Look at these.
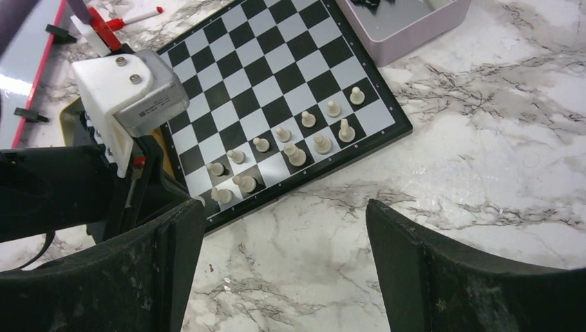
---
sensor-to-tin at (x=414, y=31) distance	31 centimeters
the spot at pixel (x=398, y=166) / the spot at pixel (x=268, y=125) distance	16 centimeters
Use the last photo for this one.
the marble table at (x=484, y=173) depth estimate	30 centimeters
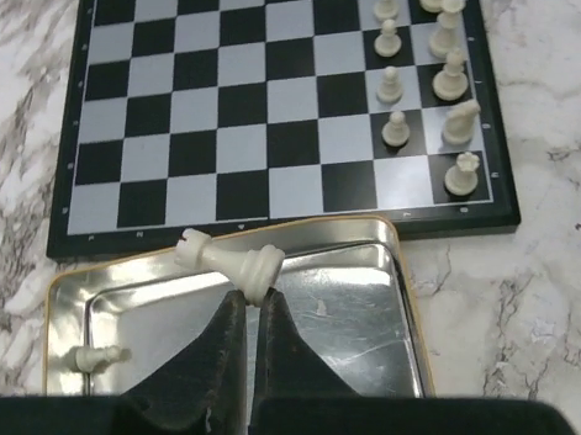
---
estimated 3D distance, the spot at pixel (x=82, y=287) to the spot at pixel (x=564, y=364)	27 centimeters
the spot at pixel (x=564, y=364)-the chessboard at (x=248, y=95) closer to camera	the spot at pixel (x=564, y=364)
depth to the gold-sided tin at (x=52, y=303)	28 centimeters
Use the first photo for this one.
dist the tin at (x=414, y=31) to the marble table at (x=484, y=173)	16 centimeters
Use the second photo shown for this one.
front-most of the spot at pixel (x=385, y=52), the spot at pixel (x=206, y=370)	the spot at pixel (x=206, y=370)
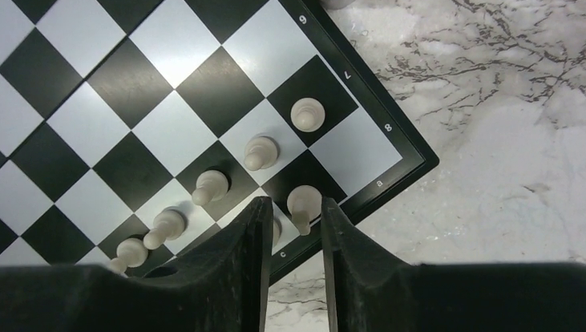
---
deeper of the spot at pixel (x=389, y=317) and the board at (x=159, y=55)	the board at (x=159, y=55)
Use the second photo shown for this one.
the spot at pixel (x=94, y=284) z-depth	31 centimeters
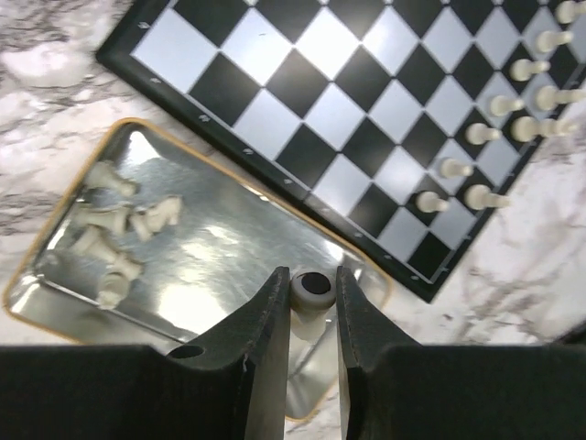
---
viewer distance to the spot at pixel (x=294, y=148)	26 centimeters
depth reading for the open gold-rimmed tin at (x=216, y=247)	27 centimeters
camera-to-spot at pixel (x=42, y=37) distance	22 centimeters
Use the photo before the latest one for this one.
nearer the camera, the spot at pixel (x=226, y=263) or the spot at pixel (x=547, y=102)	the spot at pixel (x=226, y=263)
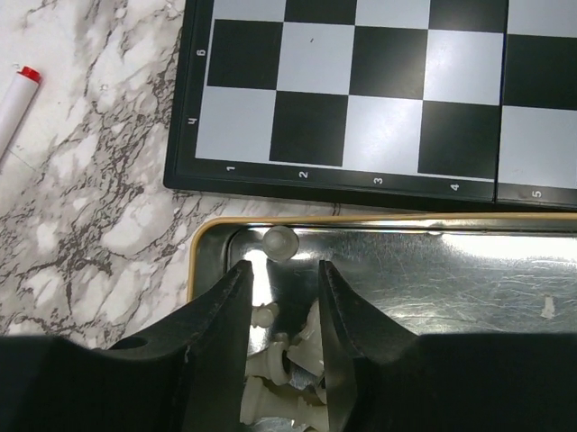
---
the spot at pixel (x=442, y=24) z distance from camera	17 centimeters
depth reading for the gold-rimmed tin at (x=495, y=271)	17 centimeters
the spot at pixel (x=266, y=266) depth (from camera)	18 centimeters
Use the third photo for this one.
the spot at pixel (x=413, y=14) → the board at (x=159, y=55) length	12 centimeters
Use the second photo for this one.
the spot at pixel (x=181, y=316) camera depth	32 centimeters
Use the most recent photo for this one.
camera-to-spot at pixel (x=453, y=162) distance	16 centimeters
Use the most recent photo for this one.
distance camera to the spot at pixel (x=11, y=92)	20 centimeters
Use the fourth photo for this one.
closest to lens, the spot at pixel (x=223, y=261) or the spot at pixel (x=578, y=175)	the spot at pixel (x=223, y=261)
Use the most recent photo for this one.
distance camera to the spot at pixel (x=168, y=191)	19 centimeters
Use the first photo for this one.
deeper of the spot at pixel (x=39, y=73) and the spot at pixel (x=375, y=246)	the spot at pixel (x=39, y=73)
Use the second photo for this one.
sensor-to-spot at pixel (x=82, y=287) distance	30 centimeters
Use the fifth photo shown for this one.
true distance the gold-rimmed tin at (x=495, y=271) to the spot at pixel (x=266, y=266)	10 centimeters
